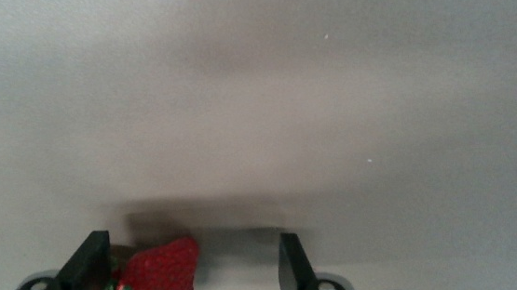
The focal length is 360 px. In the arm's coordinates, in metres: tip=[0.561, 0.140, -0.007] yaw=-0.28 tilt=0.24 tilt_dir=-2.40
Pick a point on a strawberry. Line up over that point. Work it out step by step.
Strawberry: pixel (156, 286)
Going straight down, the gripper lands at: (197, 246)
Error right in the picture ≈ -0.011 m
Error up in the picture ≈ 0.002 m
Picture right, in the arm's axes = (cos(yaw), sin(yaw)) = (cos(-0.28), sin(-0.28)) = (0.961, -0.276)
Picture up, in the arm's axes = (-sin(yaw), cos(yaw)) = (0.276, 0.961)
Move = error right × picture right + error up × picture up = -0.011 × (0.961, -0.276) + 0.002 × (0.276, 0.961) = (-0.010, 0.005) m
Goal = tip + move = (0.561, 0.140) + (-0.010, 0.005) = (0.551, 0.145) m
Distance to move = √((-0.010)² + 0.005²) = 0.011 m
Lined up before moving (within 0.02 m)? 0.011 < 0.02, so yes
